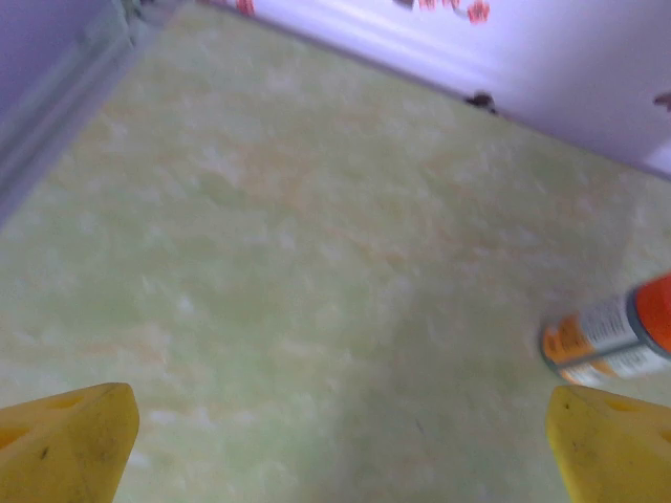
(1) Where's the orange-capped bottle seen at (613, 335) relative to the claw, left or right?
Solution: Right
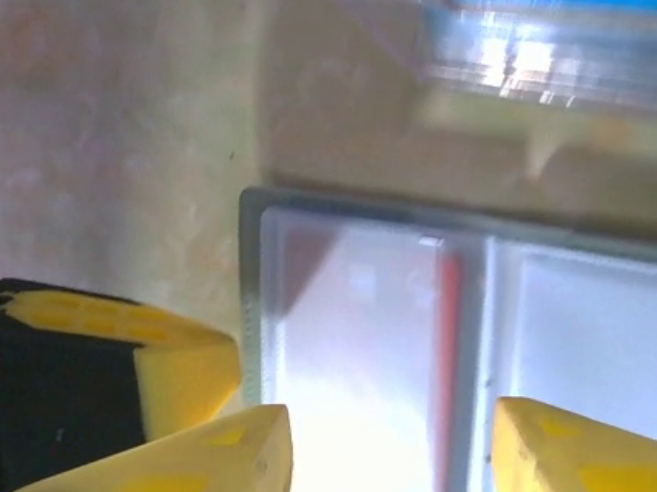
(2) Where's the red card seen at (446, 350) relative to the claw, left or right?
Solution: Right
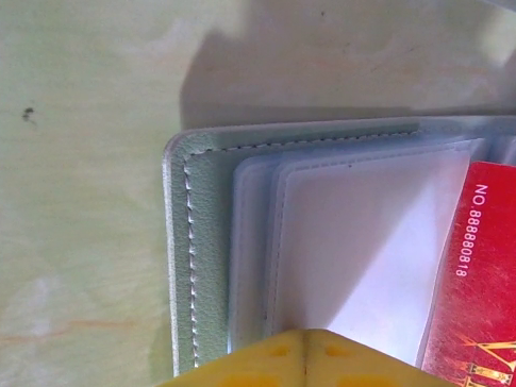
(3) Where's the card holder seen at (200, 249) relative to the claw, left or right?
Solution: Left
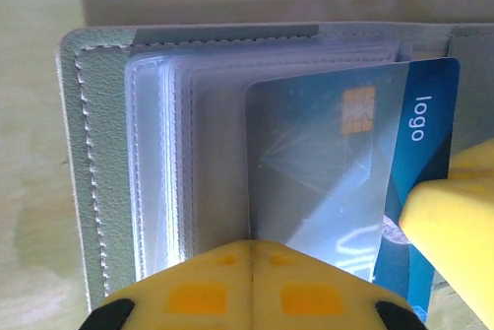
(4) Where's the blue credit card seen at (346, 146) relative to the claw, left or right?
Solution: Right
